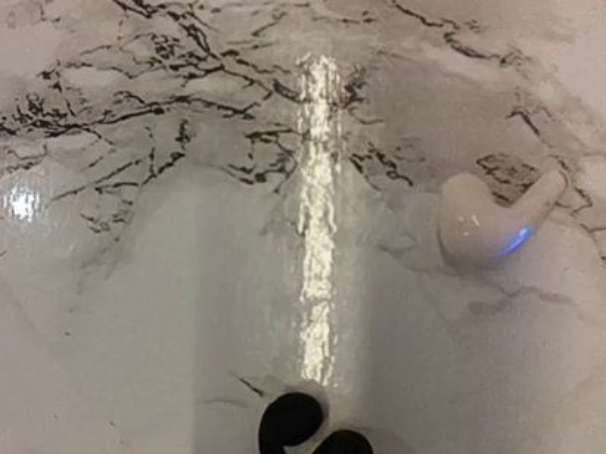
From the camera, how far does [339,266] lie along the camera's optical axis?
0.112m

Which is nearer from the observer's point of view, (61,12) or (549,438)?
(549,438)

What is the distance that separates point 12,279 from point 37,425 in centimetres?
4.2

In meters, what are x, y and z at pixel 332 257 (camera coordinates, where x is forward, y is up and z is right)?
(0.112, -0.007, 0.006)

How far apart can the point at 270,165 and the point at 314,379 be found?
0.049m

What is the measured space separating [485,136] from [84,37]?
0.107 metres

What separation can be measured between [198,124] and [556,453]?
116mm

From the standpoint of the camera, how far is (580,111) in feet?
0.348

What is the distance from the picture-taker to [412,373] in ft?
0.353

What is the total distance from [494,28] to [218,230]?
82 millimetres

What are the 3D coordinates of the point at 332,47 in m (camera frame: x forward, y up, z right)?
(0.115, 0.042, 0.008)

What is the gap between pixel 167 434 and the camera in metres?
0.114

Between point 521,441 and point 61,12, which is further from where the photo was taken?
point 61,12

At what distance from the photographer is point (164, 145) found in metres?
0.119

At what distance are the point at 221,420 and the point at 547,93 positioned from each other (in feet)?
0.356

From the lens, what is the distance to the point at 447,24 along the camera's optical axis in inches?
4.40

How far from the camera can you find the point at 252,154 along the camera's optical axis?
11.6 cm

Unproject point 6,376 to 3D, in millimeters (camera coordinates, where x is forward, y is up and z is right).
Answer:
(122, -42, -83)

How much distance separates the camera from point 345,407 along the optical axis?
0.109 metres

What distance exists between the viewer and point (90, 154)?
12.2 centimetres
